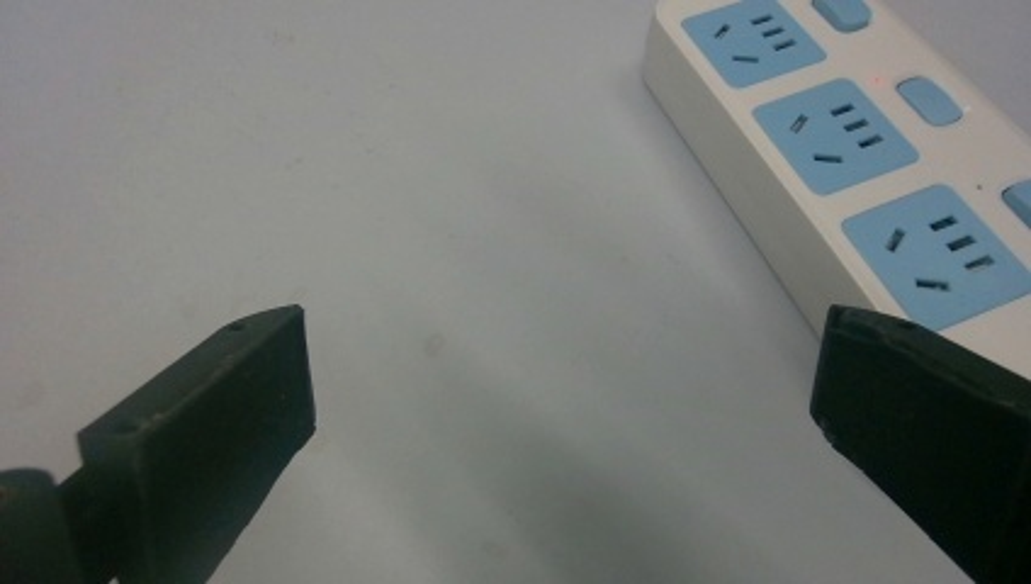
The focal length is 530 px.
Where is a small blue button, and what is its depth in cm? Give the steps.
Position in the image: (922, 91)
Edges: (910, 81), (951, 122)
Apparent span = √((951 - 910)² + (122 - 81)²) = 58 px
Actual span ≈ 1.7 cm
Depth = focal length × actual span / apparent span = 530 × 1.7 / 58 = 15.5 cm
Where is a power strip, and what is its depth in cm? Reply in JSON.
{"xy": [862, 152], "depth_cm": 14.6}
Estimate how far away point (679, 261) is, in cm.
16.8
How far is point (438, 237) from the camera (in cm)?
17.6
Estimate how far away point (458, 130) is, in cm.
19.6
